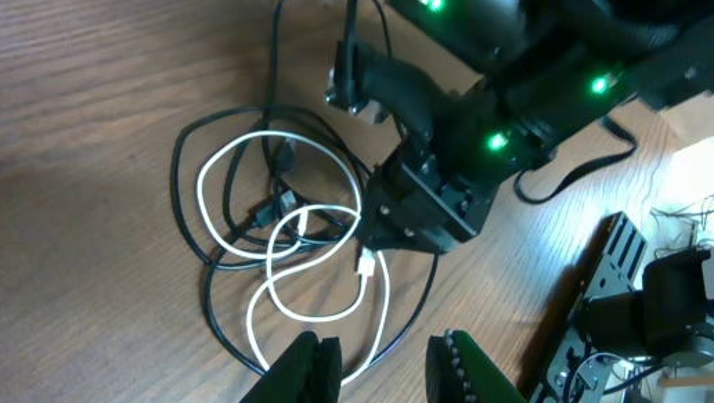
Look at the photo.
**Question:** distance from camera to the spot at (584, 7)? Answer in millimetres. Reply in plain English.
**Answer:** From where the picture was taken, the spot at (584, 7) is about 171 millimetres away.

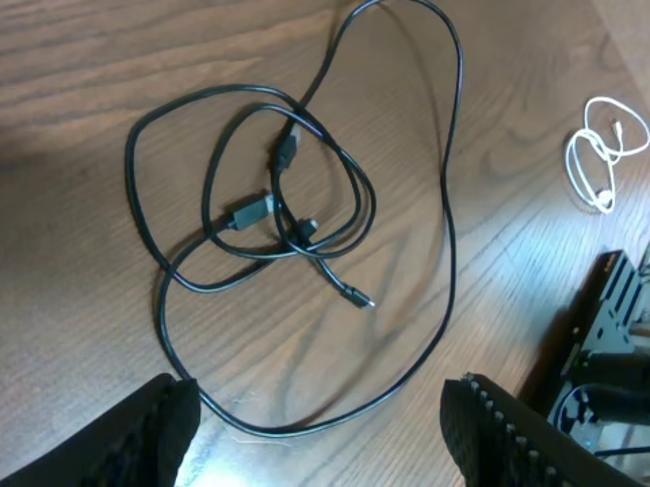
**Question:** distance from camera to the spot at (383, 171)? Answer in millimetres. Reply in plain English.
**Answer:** From where the picture was taken, the spot at (383, 171) is about 381 millimetres away.

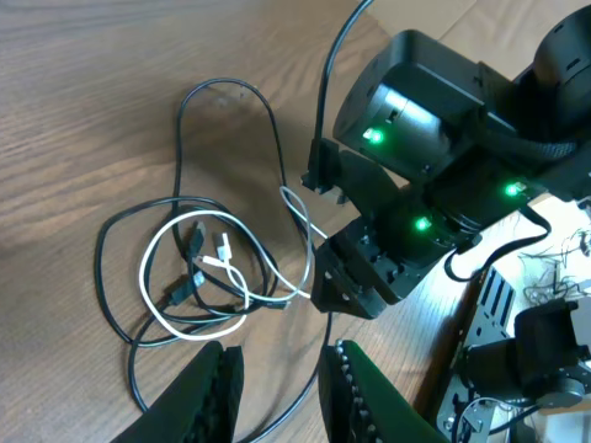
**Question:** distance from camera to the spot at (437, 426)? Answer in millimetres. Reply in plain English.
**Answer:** From where the picture was taken, the spot at (437, 426) is about 422 millimetres away.

